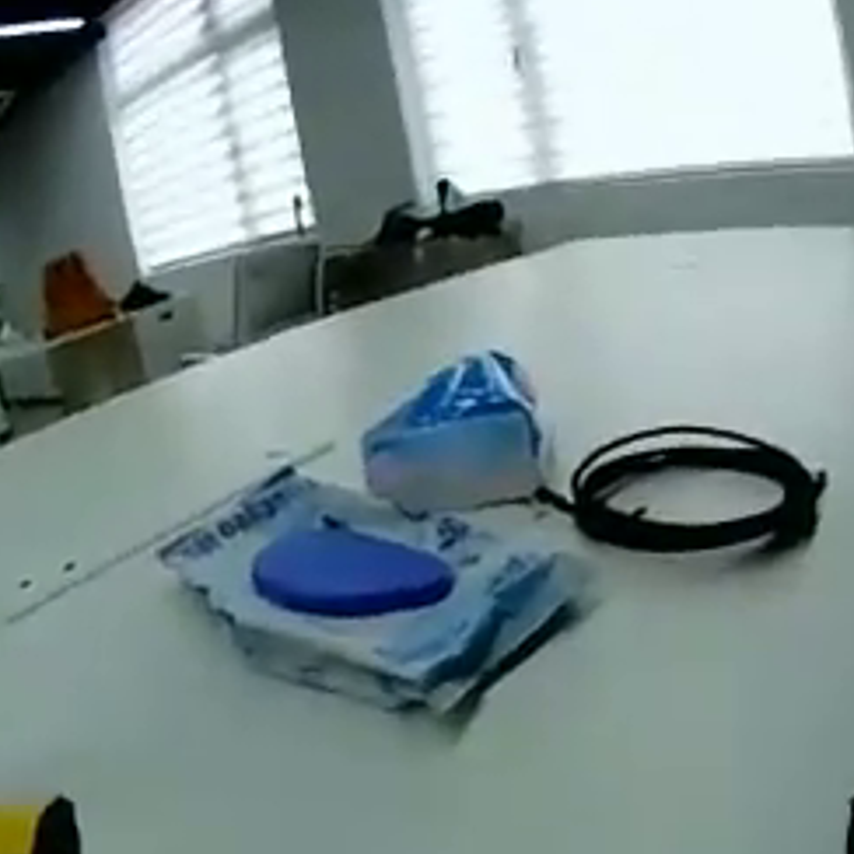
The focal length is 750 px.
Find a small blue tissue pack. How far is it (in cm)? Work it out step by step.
Location: (460, 446)
Edge pixels: (360, 450), (540, 418)
Apparent size = √((540 - 360)² + (450 - 418)²) = 183 px
Physical size ≈ 10.8 cm
Distance = focal length × physical size / apparent size = 750 × 10.8 / 183 = 44.3 cm
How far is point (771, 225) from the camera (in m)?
2.224
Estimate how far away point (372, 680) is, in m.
0.266
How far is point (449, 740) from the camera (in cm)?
24.8
